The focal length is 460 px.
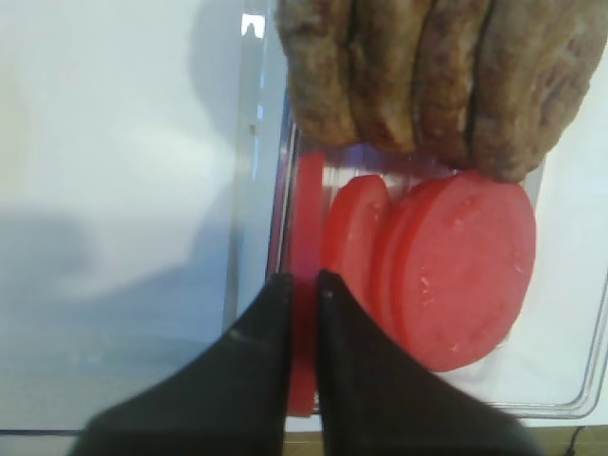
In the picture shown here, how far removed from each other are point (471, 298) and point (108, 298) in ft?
0.485

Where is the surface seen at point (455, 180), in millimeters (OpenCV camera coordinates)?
(56, -13, 174)

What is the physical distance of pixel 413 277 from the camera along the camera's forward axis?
0.172 metres

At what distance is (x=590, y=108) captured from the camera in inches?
8.61

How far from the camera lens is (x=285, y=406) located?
9.9 centimetres

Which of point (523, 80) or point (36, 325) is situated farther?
point (36, 325)

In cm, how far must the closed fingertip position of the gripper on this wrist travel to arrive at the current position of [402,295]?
6.0

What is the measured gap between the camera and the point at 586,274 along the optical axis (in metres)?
0.234

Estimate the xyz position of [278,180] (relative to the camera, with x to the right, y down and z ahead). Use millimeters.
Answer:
(-11, -14, 189)

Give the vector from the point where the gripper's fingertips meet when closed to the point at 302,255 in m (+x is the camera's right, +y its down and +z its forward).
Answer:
(-0.001, -0.014, 0.000)

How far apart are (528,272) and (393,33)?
13.1 centimetres

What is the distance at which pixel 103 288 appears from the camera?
18.7 centimetres

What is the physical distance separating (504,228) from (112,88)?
0.165 metres

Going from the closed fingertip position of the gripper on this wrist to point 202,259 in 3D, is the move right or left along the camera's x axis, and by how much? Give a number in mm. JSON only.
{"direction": "left", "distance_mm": 43}

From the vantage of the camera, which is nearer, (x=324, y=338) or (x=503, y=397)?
(x=324, y=338)

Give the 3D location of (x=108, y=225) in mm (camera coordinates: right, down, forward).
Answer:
(-78, 5, 184)

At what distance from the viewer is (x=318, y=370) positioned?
10.8 centimetres

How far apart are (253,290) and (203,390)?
0.441ft

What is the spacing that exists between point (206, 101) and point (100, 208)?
0.194ft

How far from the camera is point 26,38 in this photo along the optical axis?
0.168m

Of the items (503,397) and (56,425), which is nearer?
(56,425)

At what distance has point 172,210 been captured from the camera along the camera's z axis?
0.187 m

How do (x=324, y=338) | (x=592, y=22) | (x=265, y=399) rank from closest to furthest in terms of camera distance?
(x=265, y=399)
(x=324, y=338)
(x=592, y=22)

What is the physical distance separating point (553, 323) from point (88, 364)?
0.217 meters

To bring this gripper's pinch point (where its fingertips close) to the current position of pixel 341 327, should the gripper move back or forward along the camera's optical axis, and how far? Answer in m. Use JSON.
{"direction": "back", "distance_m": 0.034}

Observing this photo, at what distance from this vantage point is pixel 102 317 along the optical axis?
7.44 inches

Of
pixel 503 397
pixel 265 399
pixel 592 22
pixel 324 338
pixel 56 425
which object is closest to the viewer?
pixel 265 399
